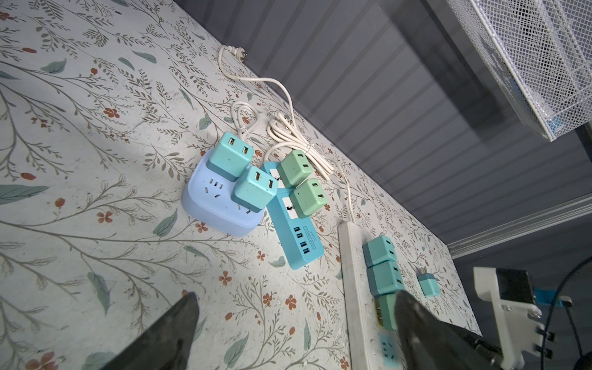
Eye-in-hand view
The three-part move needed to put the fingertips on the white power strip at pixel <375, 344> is 10.9 centimeters to the right, 22.2 centimeters down and 10.0 centimeters forward.
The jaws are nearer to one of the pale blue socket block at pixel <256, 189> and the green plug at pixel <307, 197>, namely the pale blue socket block.
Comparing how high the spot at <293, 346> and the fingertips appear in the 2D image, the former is lower.
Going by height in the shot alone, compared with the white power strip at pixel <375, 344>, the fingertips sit higher.
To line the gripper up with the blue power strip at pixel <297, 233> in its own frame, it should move 0.4 centimeters to the right and 10.4 centimeters down.
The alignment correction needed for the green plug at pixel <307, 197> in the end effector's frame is 1.9 centimeters to the right and 6.1 centimeters down.
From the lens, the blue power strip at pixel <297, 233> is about 29.9 centimeters away.
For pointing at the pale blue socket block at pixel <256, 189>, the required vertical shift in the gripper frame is down.
